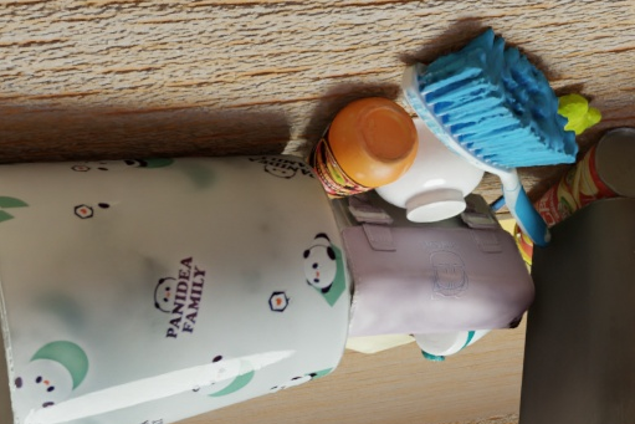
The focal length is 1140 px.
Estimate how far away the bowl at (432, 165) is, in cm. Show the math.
Opposite edges: (414, 119), (483, 176)
Actual size ≈ 7.5 cm
Size in the image = √((483 − 414)² + (176 − 119)²) = 89 px
Distance from the camera = focal length × actual size / size in the image = 1140 × 7.5 / 89 = 96.1 cm
